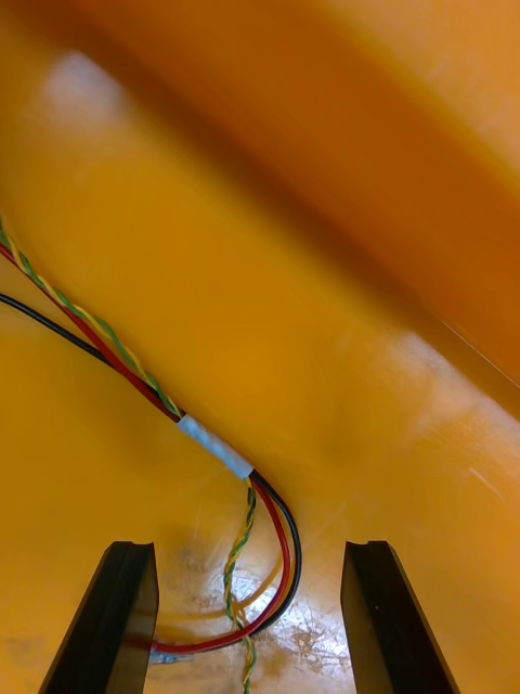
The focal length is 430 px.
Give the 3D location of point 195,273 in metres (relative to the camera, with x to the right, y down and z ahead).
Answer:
(-0.014, -0.018, 0.106)

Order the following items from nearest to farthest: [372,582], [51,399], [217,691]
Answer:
1. [372,582]
2. [51,399]
3. [217,691]

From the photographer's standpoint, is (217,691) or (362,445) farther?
(217,691)

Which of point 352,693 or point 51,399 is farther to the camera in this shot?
point 352,693

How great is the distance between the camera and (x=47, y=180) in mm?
100

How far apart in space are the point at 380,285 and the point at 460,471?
0.194 ft

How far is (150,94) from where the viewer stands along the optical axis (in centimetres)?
9.6

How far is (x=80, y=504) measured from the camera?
0.397 feet

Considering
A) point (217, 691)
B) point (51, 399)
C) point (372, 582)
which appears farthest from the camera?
point (217, 691)

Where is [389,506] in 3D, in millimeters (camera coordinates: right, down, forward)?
(40, 46, 123)

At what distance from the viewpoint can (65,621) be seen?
0.430ft

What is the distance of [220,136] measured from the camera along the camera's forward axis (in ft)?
0.32

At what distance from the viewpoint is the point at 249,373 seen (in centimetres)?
11.3

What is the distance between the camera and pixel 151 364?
112 millimetres

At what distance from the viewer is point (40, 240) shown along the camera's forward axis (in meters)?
0.10

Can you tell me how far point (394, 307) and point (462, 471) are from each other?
0.173 feet

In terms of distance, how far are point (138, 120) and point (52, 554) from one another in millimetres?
121

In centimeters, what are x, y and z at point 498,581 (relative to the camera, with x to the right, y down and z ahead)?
(7.7, 7.3, 13.1)

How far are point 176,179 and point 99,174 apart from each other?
0.02 meters

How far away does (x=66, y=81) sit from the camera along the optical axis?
96mm

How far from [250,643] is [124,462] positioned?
73 mm

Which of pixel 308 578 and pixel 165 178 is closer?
pixel 165 178

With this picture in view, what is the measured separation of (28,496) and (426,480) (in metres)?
0.11
